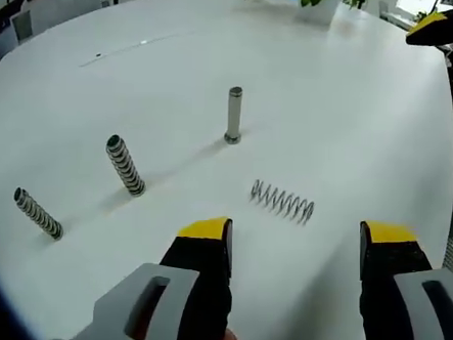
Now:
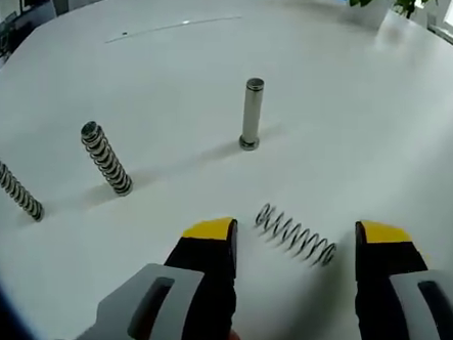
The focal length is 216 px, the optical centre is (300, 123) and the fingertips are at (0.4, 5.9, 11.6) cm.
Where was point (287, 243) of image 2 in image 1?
[277, 208]
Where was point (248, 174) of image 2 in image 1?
[238, 164]
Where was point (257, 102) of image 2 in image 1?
[238, 106]
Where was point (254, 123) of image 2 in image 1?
[236, 122]
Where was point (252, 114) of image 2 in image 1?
[235, 115]
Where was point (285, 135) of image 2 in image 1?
[263, 129]
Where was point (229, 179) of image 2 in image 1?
[224, 169]
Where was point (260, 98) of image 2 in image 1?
[240, 102]
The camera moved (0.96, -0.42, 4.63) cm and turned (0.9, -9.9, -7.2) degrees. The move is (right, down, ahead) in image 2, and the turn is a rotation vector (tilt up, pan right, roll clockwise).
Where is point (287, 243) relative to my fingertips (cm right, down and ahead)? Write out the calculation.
In image 1: (277, 208)
Lens distortion: too large to triangulate
Estimated depth ≈ 11.9 cm
Right of the camera ≈ -0.8 cm
Down from the camera ≈ 7.4 cm
Offset = (right, down, depth) - fingertips = (-0.8, 7.4, 11.9) - (0.4, 5.9, 11.6) = (-1.2, 1.5, 0.3) cm
Between the fingers? maybe
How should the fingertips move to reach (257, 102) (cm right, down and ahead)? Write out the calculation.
In image 1: (238, 106)
Lens distortion: small
Without the rotation = (238, 106) rotated by (-0.9, 9.9, 7.2) degrees = (279, 105)
Parallax in x = 279 - 257 = 22 px
Pixels from centre = 279 - 300 = -21 px
Depth = (focal length * move right - pixels from centre * move ahead) / parallax = (216 * 0.96 - (-21) * 4.63) / 22 = (207.36 - (-97.23)) / 22 = 304.59 / 22 = 13.8 cm
Right of the camera = (x - centre x) * depth / focal length = (257 - 300) * 13.8 / 216 = -2.7 cm
Down from the camera = (y - centre y) * depth / focal length = (102 - 123) * 13.8 / 216 = -1.3 cm
Offset = (right, down, depth) - fingertips = (-2.7, -1.3, 13.8) - (0.4, 5.9, 11.6) = (-3.1, -7.2, 2.2) cm
Between the fingers? no
